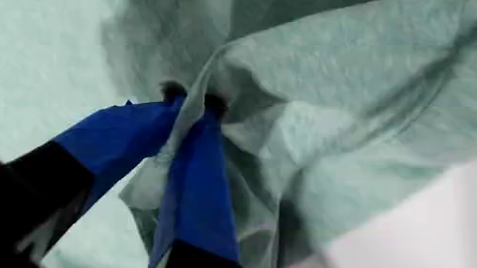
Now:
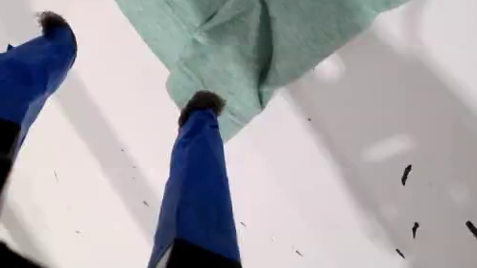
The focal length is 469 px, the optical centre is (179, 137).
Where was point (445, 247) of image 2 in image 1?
out of view
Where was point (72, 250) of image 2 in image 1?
out of view
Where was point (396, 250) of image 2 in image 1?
out of view
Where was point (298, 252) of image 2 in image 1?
out of view
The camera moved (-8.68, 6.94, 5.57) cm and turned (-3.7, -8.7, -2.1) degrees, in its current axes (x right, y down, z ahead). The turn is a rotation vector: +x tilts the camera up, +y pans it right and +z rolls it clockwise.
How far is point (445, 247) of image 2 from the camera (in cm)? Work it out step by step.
In image 1: out of view, so can't triangulate
Depth by eye ≈ 22.9 cm
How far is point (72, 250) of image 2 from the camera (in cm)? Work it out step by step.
In image 1: out of view, so can't triangulate
Depth by eye ≈ 38.6 cm
